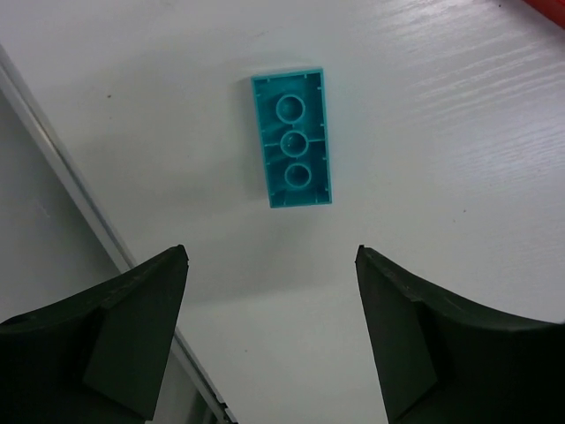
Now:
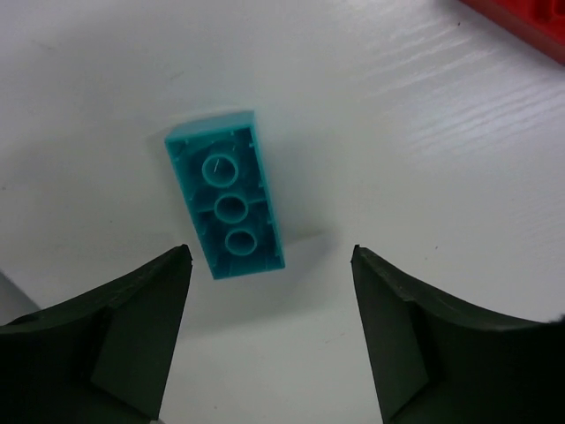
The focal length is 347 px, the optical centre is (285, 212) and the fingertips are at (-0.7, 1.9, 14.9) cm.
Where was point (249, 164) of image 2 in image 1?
[315, 106]
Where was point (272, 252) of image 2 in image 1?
[322, 187]
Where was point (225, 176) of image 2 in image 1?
[294, 114]
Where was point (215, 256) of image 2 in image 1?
[275, 186]
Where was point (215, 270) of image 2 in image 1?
[273, 199]
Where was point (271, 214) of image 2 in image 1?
[326, 152]
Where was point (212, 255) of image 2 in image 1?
[272, 185]
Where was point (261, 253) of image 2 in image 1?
[312, 188]
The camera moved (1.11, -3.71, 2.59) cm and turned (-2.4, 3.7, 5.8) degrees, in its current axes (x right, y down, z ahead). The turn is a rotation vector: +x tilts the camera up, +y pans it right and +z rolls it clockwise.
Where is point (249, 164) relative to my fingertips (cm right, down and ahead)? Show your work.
Same point in image 1: (315, 106)
Lens distortion: small
Corrected for the turn = (315, 106) rotated by (2.4, -3.7, -5.8) degrees = (281, 89)
Parallax in y = 89 - 164 = -75 px
Pixels from centre = 89 - 212 = -123 px
Depth = (focal length · move down - pixels from centre · move ahead) / parallax = (347 · (-3.71) - (-123) · 2.59) / (-75) = (-1287.37 - (-318.57)) / (-75) = -968.8 / (-75) = 12.9 cm
Right of the camera = (x - centre x) · depth / focal length = (249 - 285) · 12.9 / 347 = -1.3 cm
Down from the camera = (y - centre y) · depth / focal length = (164 - 212) · 12.9 / 347 = -1.8 cm
Offset = (right, down, depth) - fingertips = (-1.3, -1.8, 12.9) - (-0.7, 1.9, 14.9) = (-0.6, -3.7, -2.0) cm
If I closed now, would that point be between the fingertips? no
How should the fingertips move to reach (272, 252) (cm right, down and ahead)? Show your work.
Same point in image 1: (322, 187)
Lens distortion: small
Corrected for the turn = (322, 187) rotated by (2.4, -3.7, -5.8) degrees = (296, 170)
Parallax in y = 170 - 252 = -82 px
Pixels from centre = 170 - 212 = -42 px
Depth = (focal length · move down - pixels from centre · move ahead) / parallax = (347 · (-3.71) - (-42) · 2.59) / (-82) = (-1287.37 - (-108.78)) / (-82) = -1178.59 / (-82) = 14.4 cm
Right of the camera = (x - centre x) · depth / focal length = (272 - 285) · 14.4 / 347 = -0.5 cm
Down from the camera = (y - centre y) · depth / focal length = (252 - 212) · 14.4 / 347 = 1.7 cm
Offset = (right, down, depth) - fingertips = (-0.5, 1.7, 14.4) - (-0.7, 1.9, 14.9) = (0.2, -0.2, -0.5) cm
If I closed now, would that point be between the fingertips? yes
